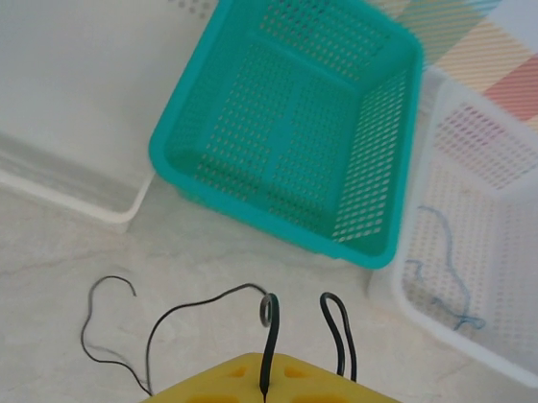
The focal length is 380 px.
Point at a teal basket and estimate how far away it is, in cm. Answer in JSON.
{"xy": [278, 225], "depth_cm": 34.5}
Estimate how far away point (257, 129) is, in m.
0.49
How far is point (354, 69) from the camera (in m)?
0.55
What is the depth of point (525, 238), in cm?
55.0
